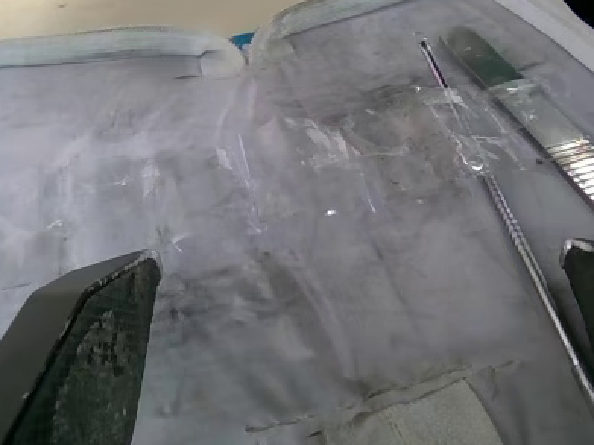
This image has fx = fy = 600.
- Guess how far point column 8, row 334 is from the lens. Use centimetres.
= 7.0
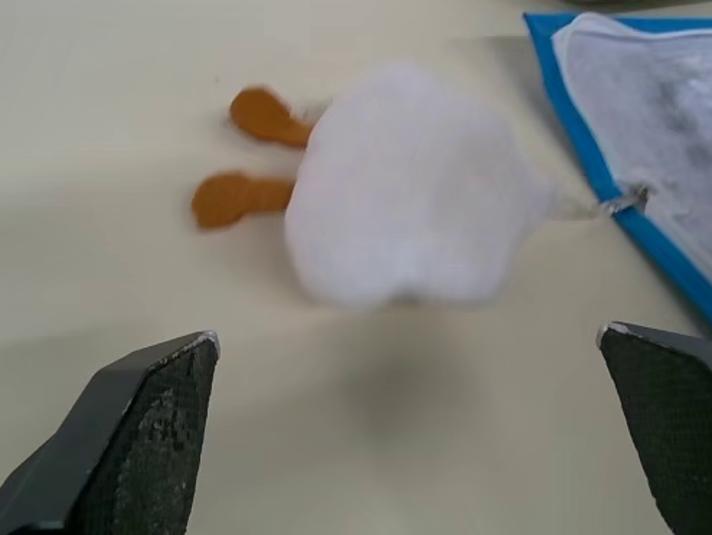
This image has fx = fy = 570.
- Guess how far point column 384, row 242 is from the lens. Use centimetres.
= 14.6
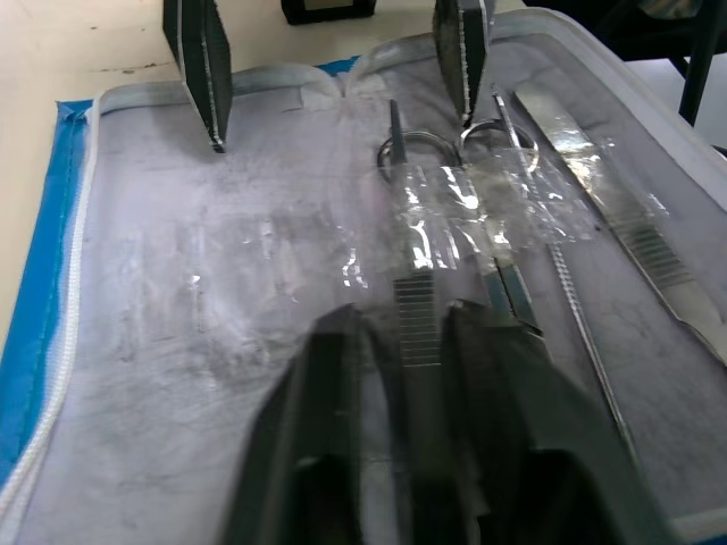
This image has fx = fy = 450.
- Guess how far point column 102, row 336 is from the lens. Use centimetres.
= 10.5
